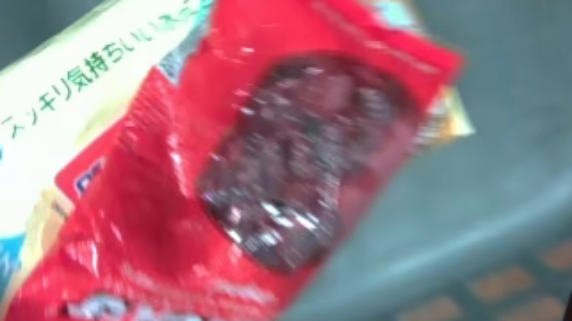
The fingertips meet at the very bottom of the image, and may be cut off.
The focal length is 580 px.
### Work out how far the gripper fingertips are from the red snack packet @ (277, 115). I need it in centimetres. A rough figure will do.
10

